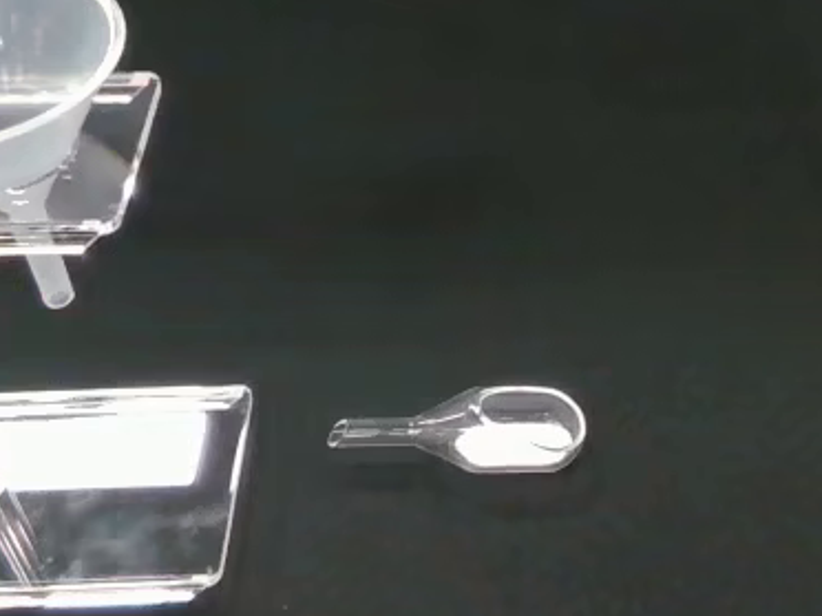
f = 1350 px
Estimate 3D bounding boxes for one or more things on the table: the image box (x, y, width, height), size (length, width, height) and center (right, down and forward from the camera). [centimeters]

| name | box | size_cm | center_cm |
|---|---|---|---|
| clear plastic scoop | [329, 386, 257, 86] | [10.5, 3.0, 1.7] | [2.0, 5.1, 56.6] |

